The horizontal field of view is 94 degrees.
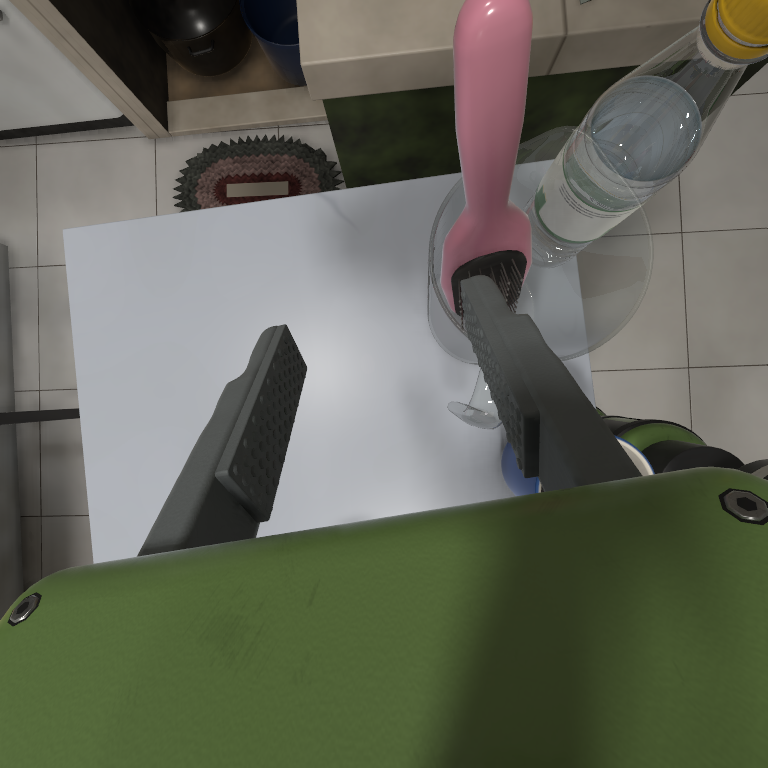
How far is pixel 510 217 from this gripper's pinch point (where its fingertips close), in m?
0.122

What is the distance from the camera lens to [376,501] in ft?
1.118

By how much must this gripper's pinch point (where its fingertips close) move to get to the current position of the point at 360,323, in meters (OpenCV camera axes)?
(-0.020, -0.032, 0.201)

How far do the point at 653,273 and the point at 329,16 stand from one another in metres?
1.092

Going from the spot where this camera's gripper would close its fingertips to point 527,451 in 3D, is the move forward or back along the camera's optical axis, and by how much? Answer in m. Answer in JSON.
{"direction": "back", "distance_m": 0.064}

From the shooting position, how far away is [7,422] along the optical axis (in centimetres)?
71.8

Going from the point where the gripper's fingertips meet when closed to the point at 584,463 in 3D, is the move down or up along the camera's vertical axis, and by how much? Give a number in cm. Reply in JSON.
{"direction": "down", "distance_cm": 3.9}

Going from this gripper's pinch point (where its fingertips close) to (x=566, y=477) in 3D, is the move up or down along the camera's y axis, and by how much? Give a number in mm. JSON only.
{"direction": "down", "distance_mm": 43}

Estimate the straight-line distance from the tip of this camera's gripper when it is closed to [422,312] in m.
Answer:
0.206

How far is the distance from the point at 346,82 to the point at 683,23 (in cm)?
35.3

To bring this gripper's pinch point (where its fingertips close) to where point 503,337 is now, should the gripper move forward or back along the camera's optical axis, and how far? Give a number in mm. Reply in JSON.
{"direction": "back", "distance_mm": 51}

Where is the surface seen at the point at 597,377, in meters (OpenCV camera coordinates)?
(0.633, -0.019, 1.062)

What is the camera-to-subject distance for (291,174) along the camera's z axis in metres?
1.113

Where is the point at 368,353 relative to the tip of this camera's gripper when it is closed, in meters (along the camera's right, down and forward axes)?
(-0.012, -0.003, 0.200)

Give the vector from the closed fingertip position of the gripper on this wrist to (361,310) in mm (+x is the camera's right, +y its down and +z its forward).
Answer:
(-19, -45, 201)

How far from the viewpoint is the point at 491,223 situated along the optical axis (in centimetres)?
20.8

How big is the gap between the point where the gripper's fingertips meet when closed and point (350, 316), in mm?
207

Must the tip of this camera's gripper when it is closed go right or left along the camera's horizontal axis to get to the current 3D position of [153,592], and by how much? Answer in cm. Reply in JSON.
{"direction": "left", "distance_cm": 2.9}

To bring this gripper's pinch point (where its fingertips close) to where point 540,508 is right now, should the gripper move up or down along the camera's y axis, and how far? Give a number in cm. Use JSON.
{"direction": "down", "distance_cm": 4.2}

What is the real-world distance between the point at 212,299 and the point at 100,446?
0.602 feet
